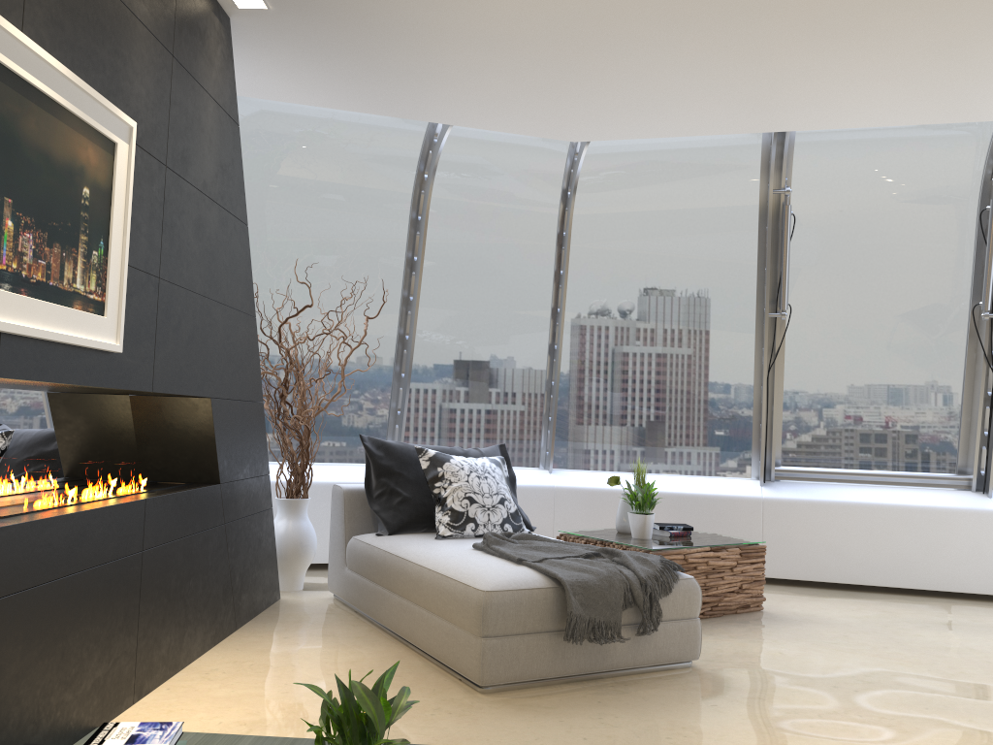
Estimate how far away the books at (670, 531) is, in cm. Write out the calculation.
Opposite edges: (653, 529), (692, 532)
Real size ≈ 25.5 cm
Size in pixels = √((692 − 653)² + (532 − 529)²) = 39 px
Focal length ≈ 860 px
Depth = focal length × real size ÷ size in pixels = 860 × 25.5 ÷ 39 = 562.3 cm
